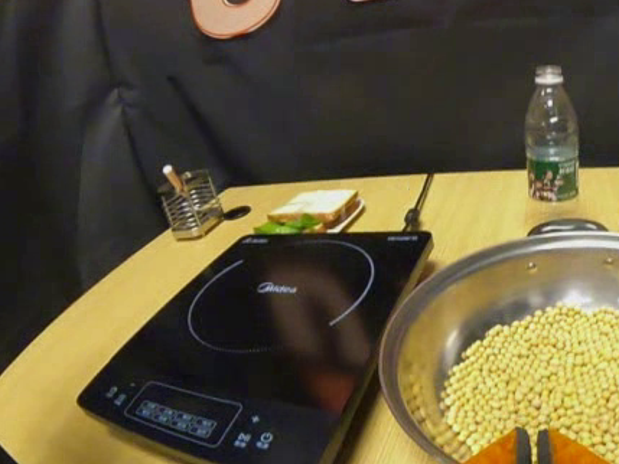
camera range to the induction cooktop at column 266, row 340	34.4 centimeters
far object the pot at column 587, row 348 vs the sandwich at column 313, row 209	the sandwich
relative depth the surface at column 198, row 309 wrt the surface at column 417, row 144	-40.1 centimeters
